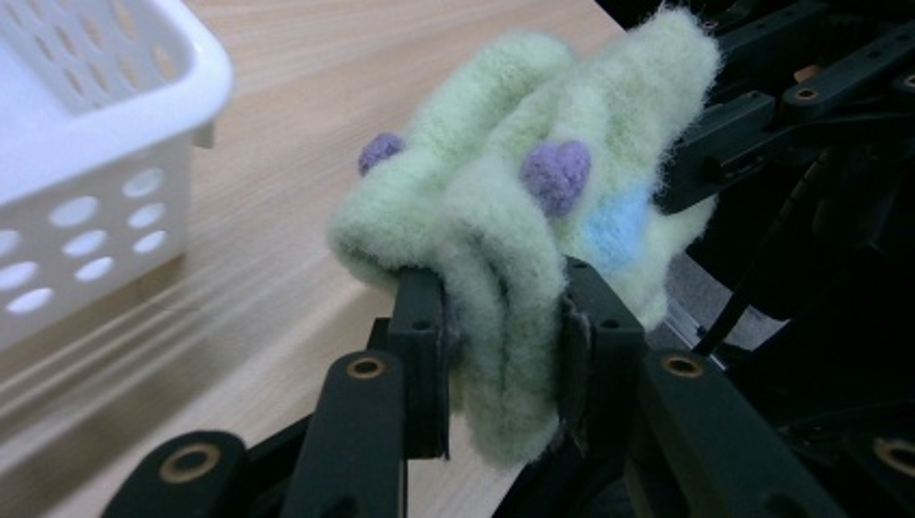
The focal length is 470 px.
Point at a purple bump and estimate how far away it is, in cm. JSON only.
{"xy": [557, 162], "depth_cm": 8.5}
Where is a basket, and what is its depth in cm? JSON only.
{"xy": [115, 70], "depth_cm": 12.5}
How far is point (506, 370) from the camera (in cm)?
9.0
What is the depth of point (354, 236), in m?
0.09
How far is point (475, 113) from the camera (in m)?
0.13
